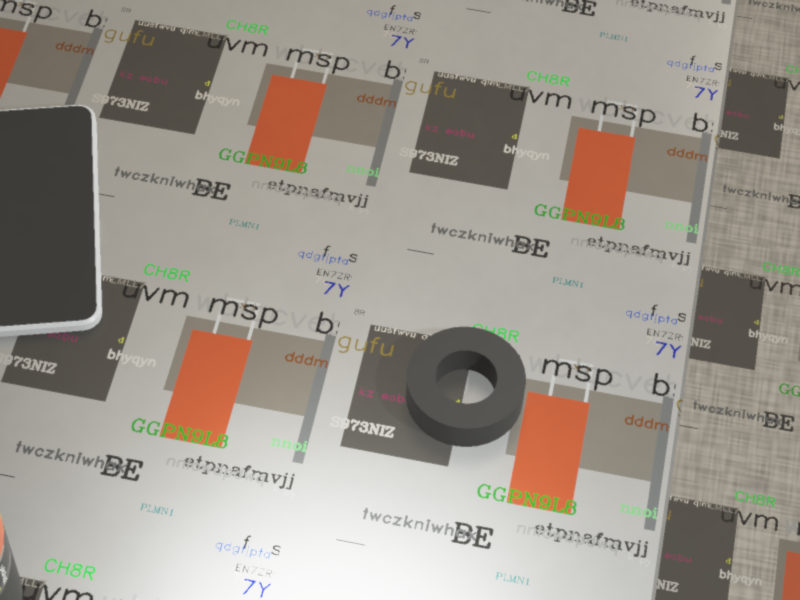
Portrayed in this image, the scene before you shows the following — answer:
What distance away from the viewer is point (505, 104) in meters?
1.125

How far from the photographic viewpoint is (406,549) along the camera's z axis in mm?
965

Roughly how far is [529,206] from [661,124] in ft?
0.324

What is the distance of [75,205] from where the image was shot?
1.067 metres

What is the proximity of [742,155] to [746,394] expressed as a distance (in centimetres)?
30.6

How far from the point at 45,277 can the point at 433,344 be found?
0.695ft

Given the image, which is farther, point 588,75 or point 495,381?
point 588,75

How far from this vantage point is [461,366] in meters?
1.021

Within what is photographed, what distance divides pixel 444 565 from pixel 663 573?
0.923 metres

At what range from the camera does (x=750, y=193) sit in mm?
2100

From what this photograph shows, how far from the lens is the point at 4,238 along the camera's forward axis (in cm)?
105.3

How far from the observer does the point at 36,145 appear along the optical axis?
1089 millimetres

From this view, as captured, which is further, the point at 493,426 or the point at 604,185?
the point at 604,185

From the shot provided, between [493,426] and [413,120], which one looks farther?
[413,120]

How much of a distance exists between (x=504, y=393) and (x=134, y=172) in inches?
9.99

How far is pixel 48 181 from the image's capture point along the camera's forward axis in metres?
1.075

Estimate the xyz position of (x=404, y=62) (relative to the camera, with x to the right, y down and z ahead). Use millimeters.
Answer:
(3, -139, 1141)

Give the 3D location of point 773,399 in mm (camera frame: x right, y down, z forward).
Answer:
(375, 100, 1956)

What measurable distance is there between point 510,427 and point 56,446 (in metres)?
0.232

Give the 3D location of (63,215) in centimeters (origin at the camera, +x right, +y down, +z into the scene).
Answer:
(-18.4, -4.6, 106.3)

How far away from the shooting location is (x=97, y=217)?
3.491 ft
